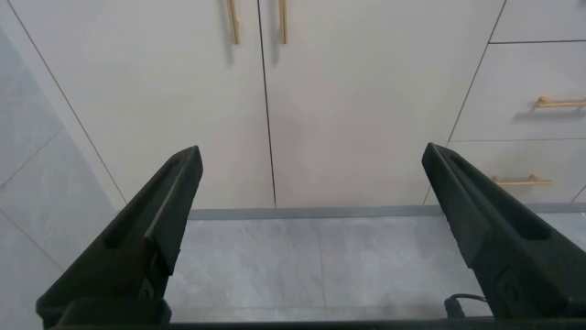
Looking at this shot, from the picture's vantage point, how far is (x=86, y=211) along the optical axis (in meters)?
0.714

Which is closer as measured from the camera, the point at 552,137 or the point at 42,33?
the point at 42,33

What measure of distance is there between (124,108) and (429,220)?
90.0cm

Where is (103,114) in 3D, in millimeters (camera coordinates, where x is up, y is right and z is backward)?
(114, -405, -627)

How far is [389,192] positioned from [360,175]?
112 mm

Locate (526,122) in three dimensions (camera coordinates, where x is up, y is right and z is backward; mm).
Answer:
(104, 538, -677)

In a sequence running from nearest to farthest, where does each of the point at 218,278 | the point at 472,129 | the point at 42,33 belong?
the point at 42,33 → the point at 472,129 → the point at 218,278

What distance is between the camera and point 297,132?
26.77 inches

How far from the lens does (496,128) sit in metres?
0.685

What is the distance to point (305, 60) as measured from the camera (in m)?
0.566

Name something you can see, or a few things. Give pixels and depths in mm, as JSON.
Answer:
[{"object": "grey floor", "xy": [302, 266], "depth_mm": 850}, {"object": "double doors", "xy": [265, 101], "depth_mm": 622}]

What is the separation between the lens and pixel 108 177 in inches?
29.58

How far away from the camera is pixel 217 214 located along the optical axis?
0.951 meters

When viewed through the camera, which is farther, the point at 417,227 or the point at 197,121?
the point at 417,227

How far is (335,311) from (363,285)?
10.6 centimetres

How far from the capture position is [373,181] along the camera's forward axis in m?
0.797

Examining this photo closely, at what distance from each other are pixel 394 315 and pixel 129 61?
0.829 metres

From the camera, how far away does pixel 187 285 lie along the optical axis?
2.675 feet
